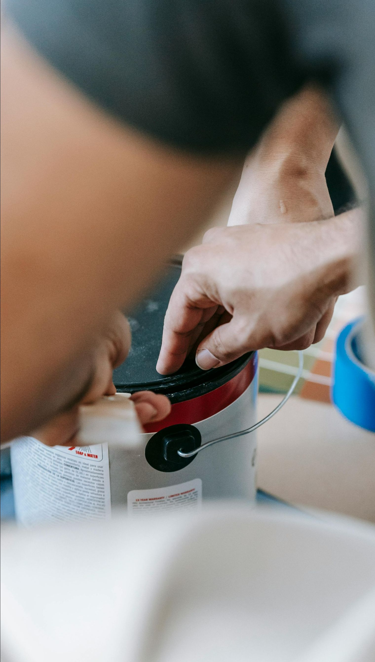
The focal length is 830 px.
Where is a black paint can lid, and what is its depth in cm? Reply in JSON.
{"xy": [150, 350], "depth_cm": 56.8}
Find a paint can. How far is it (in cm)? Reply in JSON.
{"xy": [161, 439], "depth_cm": 54.3}
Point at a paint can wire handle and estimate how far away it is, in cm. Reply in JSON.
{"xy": [259, 422], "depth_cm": 58.8}
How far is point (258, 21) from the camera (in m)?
0.378
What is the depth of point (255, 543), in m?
0.551
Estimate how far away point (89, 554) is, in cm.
55.3
